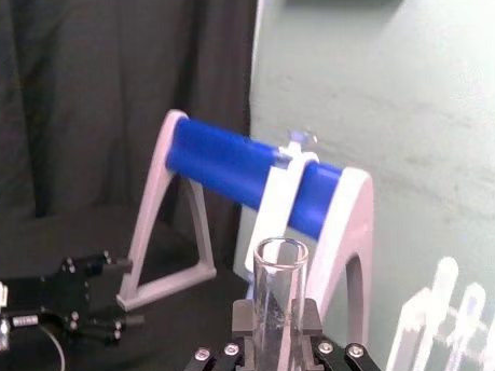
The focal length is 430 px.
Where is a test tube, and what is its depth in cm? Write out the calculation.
Pixel: (279, 256)
Endpoints: (255, 318), (302, 318)
Apparent size = 302 - 255 = 47 px
Physical size ≈ 1.6 cm
Distance = focal length * physical size / apparent size = 430 * 1.6 / 47 = 14.6 cm
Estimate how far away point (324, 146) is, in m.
0.904
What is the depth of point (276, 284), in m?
0.133
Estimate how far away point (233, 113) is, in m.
1.020
